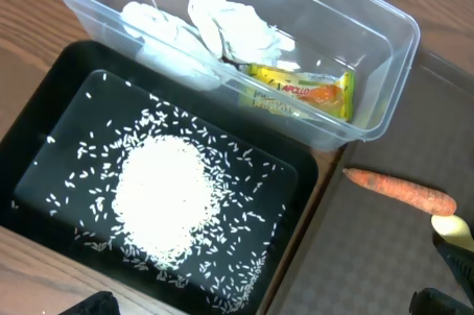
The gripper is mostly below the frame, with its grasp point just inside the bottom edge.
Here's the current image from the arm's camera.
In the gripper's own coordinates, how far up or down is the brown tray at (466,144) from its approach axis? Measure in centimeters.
down: 6.2 cm
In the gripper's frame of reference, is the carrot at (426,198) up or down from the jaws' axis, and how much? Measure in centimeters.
down: 10.6 cm
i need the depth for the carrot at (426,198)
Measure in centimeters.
around 38.1 cm
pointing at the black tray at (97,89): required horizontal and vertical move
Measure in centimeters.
left: 17.3 cm, up: 1.0 cm
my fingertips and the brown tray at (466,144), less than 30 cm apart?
no
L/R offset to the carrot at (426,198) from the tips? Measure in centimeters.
right: 18.4 cm
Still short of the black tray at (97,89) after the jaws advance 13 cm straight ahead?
yes
